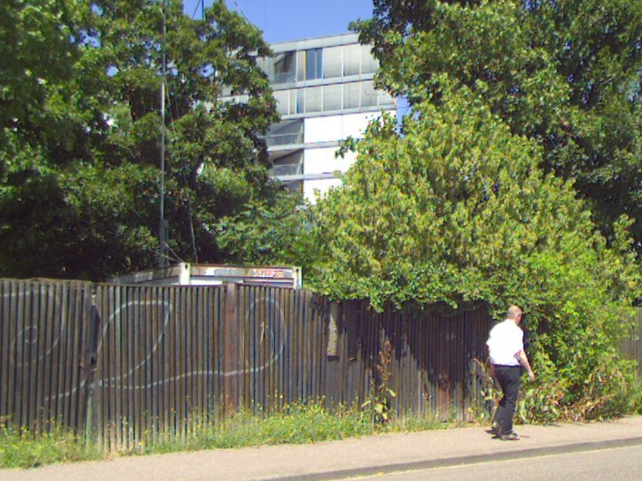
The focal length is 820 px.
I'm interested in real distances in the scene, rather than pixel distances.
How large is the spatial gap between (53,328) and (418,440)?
4717 millimetres

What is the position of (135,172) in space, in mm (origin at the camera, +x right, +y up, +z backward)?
(-6418, 2224, -29015)

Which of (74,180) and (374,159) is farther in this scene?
(74,180)

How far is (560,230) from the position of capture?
15386 millimetres

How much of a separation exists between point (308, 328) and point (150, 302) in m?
2.46

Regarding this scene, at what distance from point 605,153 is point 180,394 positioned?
1620cm

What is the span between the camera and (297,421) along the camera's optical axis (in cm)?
1090

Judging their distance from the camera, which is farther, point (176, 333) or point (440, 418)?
point (440, 418)

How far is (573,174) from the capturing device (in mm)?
21498

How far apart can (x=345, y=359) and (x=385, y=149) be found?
20.0 ft

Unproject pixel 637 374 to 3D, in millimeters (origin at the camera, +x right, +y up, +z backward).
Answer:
(6146, -2501, -15724)

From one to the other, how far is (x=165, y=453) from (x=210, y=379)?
157 cm

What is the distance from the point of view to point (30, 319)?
371 inches

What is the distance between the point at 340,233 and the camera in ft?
66.7

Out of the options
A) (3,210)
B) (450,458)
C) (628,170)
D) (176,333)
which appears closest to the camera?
(450,458)

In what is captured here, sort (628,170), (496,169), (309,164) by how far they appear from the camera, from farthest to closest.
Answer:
(309,164)
(628,170)
(496,169)

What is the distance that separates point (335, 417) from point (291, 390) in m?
0.75

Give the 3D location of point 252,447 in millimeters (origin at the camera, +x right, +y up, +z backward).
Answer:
(-831, -2427, -9901)

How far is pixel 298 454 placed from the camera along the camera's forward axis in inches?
380

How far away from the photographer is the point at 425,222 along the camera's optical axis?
16.4m

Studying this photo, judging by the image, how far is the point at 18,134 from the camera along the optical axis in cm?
2866

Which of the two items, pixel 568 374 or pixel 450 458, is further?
pixel 568 374

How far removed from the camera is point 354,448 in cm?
975
